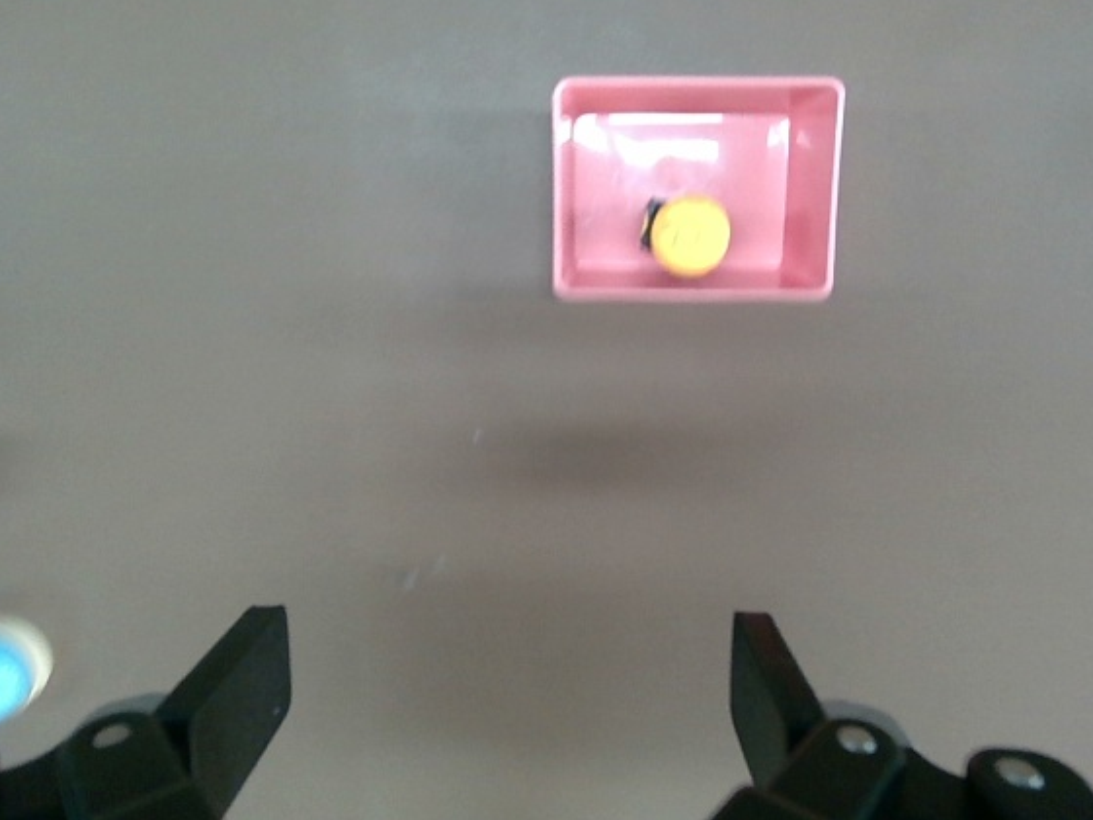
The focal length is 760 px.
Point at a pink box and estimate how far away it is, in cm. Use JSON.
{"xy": [750, 143], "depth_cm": 44.3}
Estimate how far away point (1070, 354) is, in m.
0.47
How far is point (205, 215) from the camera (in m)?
0.46
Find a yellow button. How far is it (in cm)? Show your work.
Pixel: (689, 227)
Opposite edges: (648, 236), (728, 236)
Apparent size = 728 - 648 = 80 px
Real size: about 3.9 cm
Distance from the camera = focal length * real size / apparent size = 760 * 3.9 / 80 = 37.0 cm
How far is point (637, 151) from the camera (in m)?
0.45
